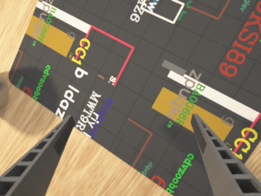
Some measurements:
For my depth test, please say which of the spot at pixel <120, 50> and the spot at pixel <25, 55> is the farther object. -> The spot at pixel <25, 55>.
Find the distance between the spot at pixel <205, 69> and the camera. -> 16 cm.
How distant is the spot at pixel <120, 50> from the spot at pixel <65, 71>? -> 8 cm.
